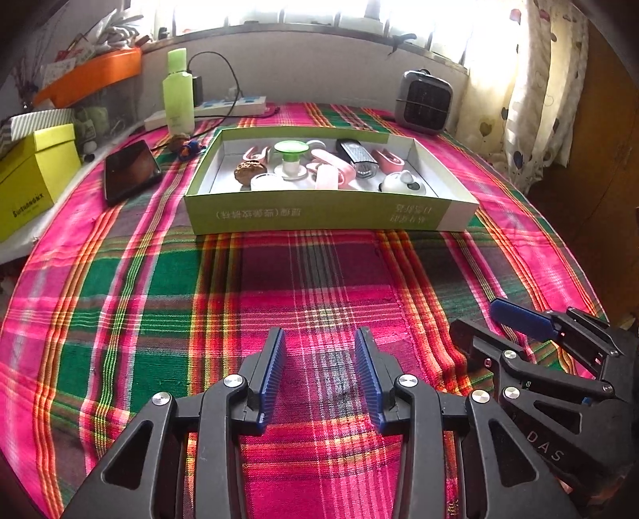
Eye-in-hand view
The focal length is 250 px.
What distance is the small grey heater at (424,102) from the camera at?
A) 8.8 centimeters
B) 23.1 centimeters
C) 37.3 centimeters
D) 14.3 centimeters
C
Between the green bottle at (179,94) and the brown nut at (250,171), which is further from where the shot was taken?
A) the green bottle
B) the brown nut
A
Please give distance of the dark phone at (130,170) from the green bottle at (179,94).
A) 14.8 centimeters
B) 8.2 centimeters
A
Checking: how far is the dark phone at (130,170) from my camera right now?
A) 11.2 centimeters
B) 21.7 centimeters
B
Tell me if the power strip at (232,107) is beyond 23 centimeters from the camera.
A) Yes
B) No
A
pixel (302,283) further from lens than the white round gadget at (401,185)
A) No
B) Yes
A
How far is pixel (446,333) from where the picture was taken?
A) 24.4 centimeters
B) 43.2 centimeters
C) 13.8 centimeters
C
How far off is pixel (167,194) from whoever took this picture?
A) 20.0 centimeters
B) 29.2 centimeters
A
